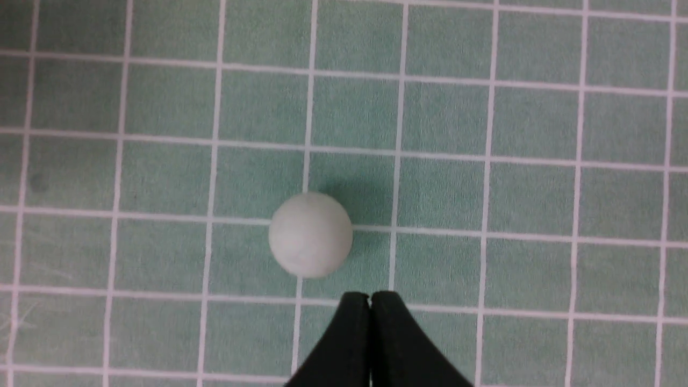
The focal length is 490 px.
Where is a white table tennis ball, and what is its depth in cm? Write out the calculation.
Position in the image: (312, 231)
Opposite edges: (310, 192), (310, 277)
Size in the image = 277 − 192 = 85 px
Real size ≈ 3.9 cm
Distance from the camera = focal length × real size ÷ size in the image = 490 × 3.9 ÷ 85 = 22.5 cm
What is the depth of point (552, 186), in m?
0.261
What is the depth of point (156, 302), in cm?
25.2
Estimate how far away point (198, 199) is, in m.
0.254
